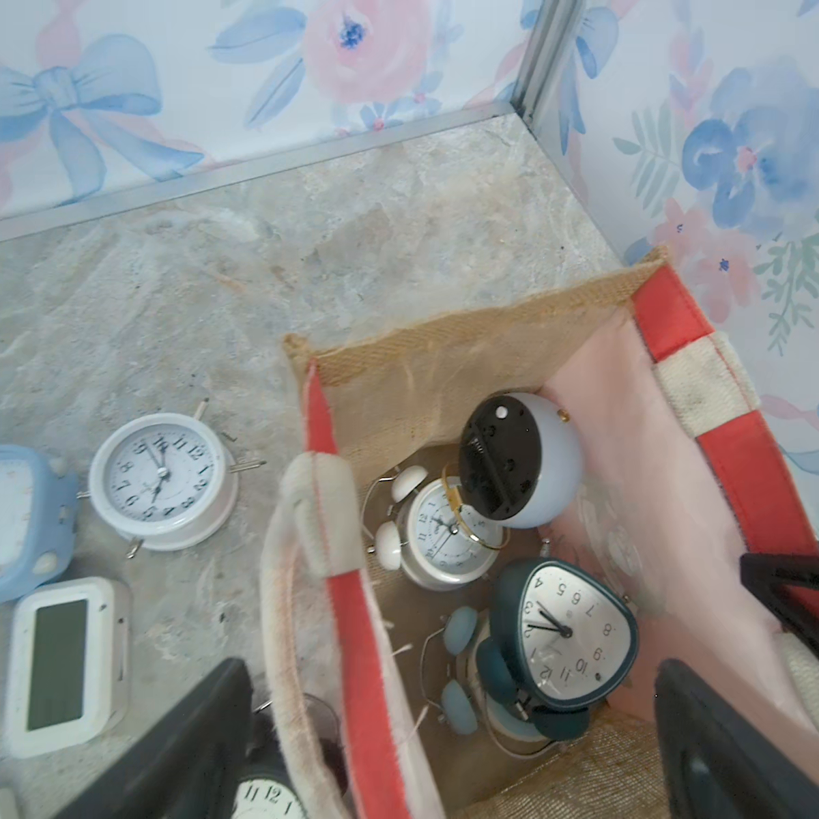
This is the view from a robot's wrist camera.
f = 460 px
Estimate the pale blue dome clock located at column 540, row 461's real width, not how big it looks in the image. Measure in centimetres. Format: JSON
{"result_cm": 8.9}

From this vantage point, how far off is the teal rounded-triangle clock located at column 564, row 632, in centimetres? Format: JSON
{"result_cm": 28.9}

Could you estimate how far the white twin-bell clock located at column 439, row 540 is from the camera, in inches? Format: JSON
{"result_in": 13.8}

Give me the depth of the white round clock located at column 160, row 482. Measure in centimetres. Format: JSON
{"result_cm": 31.6}

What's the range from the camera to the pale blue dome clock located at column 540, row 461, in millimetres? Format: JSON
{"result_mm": 286}

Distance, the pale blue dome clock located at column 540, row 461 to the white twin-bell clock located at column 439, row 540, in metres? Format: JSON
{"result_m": 0.110}

